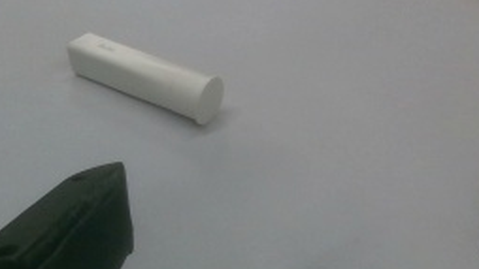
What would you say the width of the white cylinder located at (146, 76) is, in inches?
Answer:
0.9 in
